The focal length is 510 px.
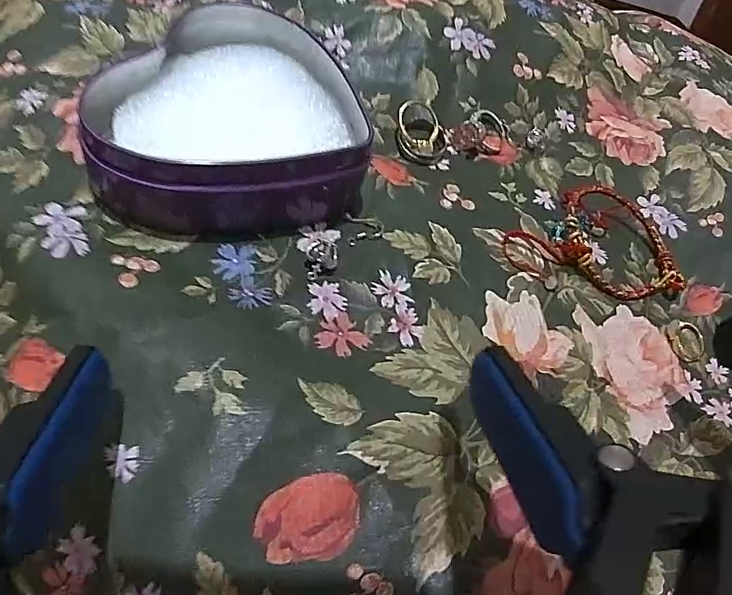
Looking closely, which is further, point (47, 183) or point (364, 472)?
point (47, 183)

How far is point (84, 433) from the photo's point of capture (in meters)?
0.089

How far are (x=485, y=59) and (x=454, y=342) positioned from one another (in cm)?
15.5

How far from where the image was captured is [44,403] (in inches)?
3.12

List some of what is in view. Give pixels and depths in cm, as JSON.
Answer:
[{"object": "floral cloth", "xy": [288, 362], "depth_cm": 14.3}, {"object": "heart tin", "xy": [224, 149], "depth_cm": 15.4}]

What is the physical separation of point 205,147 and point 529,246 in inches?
5.06

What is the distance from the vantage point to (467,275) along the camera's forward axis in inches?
7.12

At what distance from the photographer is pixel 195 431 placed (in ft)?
0.408

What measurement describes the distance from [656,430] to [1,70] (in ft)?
1.039

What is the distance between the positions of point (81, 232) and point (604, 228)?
0.712ft

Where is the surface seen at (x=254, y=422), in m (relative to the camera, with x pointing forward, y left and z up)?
(0.130, 0.029, -0.034)

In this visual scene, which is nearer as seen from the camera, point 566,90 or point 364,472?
point 364,472

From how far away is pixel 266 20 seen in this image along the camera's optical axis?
185 mm

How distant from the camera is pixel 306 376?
0.142 metres

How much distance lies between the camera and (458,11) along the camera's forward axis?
23.6cm

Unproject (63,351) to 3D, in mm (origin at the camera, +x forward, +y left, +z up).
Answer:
(127, 86, -18)

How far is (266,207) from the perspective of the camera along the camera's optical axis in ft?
0.523
